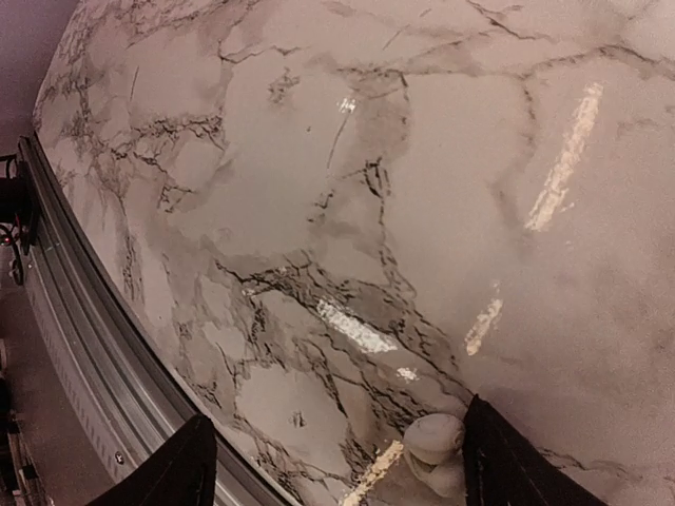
1. Quick one: the spot at pixel [152, 310] nearer the lens than the spot at pixel [460, 413]?
A: No
B: Yes
A: No
2. Which has the larger distance to the camera, the spot at pixel [263, 201] or the spot at pixel [397, 226]?
A: the spot at pixel [263, 201]
B: the spot at pixel [397, 226]
A: the spot at pixel [263, 201]
3. Out of the spot at pixel [543, 105] and the spot at pixel [275, 487], which is closer in?
A: the spot at pixel [275, 487]
B: the spot at pixel [543, 105]
B: the spot at pixel [543, 105]
4. Camera distance of the spot at pixel [351, 125]?
A: 5.8 cm
B: 12.3 cm
B: 12.3 cm
5. Please determine how far apart the spot at pixel [351, 125] and the spot at pixel [263, 201] are.
A: 2.8 cm
B: 7.6 cm
C: 12.6 cm
D: 4.6 cm
D: 4.6 cm
